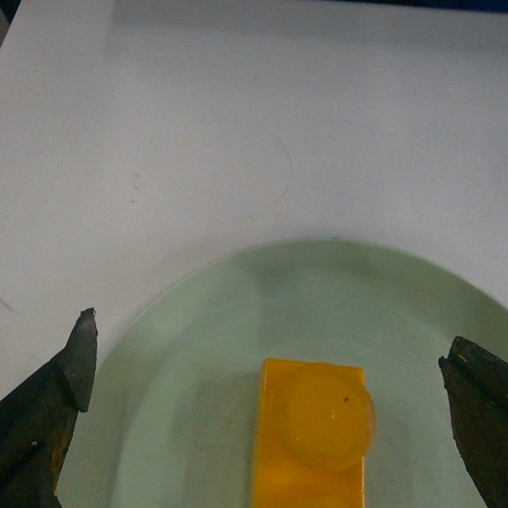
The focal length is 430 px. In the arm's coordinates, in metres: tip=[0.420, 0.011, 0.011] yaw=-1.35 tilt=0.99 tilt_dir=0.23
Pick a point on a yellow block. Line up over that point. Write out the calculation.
Yellow block: at (313, 446)
Going straight down, the gripper lands at: (260, 400)
Error right in the image ≈ 0.011 m
Error up in the image ≈ -0.019 m
Image right, in the arm's axes = (cos(yaw), sin(yaw)) = (cos(-1.35), sin(-1.35)) = (0.219, -0.976)
Image up, in the arm's axes = (-sin(yaw), cos(yaw)) = (0.976, 0.219)
Move = error right × image right + error up × image up = 0.011 × (0.219, -0.976) + (-0.019) × (0.976, 0.219) = (-0.016, -0.015) m
Target = tip + move = (0.420, 0.011) + (-0.016, -0.015) = (0.404, -0.004) m
Length of the move = √((-0.016)² + (-0.015)²) = 0.022 m
Lined up before moving (within 0.02 m)? 0.022 ≥ 0.02, so no
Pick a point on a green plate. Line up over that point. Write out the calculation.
Green plate: at (188, 350)
Going straight down, the gripper lands at: (260, 400)
Error right in the image ≈ -0.027 m
Error up in the image ≈ 0.018 m
Image right, in the arm's axes = (cos(yaw), sin(yaw)) = (cos(-1.35), sin(-1.35)) = (0.219, -0.976)
Image up, in the arm's axes = (-sin(yaw), cos(yaw)) = (0.976, 0.219)
Move = error right × image right + error up × image up = -0.027 × (0.219, -0.976) + 0.018 × (0.976, 0.219) = (0.012, 0.030) m
Target = tip + move = (0.420, 0.011) + (0.012, 0.030) = (0.432, 0.041) m
Length of the move = √(0.012² + 0.030²) = 0.032 m
Lined up before moving (within 0.02 m)? 0.032 ≥ 0.02, so no
